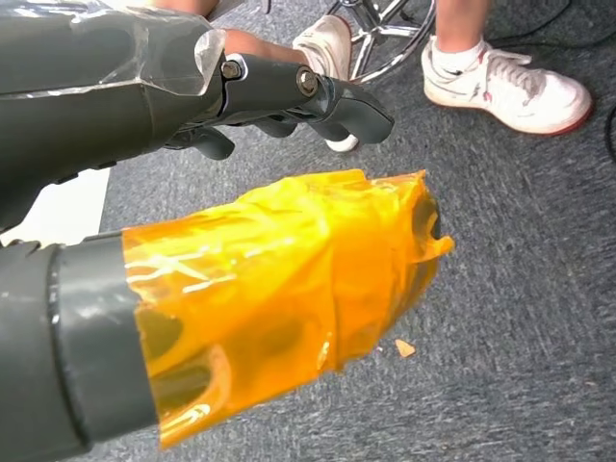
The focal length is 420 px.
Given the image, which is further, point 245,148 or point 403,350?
point 245,148

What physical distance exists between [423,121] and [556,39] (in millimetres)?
256

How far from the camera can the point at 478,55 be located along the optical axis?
0.67 meters

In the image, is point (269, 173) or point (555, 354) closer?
point (555, 354)

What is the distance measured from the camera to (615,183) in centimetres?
62.2

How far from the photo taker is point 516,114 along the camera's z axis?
69.2 centimetres

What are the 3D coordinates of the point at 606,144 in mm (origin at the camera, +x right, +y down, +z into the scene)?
(445, -129, 648)

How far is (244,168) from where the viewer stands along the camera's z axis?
3.523 feet

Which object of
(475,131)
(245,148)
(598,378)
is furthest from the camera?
(245,148)

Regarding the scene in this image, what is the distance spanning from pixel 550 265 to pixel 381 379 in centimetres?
31.1

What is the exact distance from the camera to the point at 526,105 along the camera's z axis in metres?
0.68

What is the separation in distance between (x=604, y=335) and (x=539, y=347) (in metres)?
0.08

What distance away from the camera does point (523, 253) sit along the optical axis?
0.66m

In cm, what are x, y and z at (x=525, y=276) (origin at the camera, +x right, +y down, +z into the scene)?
(32.2, 6.8, 64.0)

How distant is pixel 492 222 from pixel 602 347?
0.754 ft

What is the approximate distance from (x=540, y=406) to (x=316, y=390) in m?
0.35

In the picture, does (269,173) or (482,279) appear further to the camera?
(269,173)

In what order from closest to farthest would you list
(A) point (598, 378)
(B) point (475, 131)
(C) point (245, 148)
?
(A) point (598, 378) < (B) point (475, 131) < (C) point (245, 148)

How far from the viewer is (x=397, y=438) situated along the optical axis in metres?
0.65

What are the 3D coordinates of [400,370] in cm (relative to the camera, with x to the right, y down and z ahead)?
(15.0, 22.7, 68.8)

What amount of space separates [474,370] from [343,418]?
23.1cm

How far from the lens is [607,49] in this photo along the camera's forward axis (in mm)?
703

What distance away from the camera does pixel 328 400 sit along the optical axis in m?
0.73
